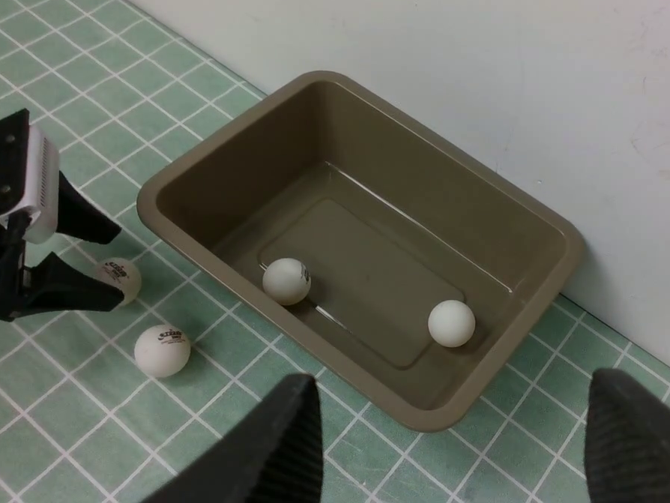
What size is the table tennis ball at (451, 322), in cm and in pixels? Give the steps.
Physical span ≈ 3.9 cm
Opposite edges: (451, 300), (451, 347)
Span in the image = 347 - 300 = 47 px
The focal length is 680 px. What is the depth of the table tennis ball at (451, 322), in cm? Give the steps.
Distance = focal length · physical span / span in the image = 680 · 3.9 / 47 = 56.4 cm
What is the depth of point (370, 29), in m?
0.574
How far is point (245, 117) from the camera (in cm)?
58.6
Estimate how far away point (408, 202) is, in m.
0.651
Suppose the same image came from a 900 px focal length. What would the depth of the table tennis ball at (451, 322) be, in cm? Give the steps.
Distance = focal length · physical span / span in the image = 900 · 3.9 / 47 = 74.7 cm
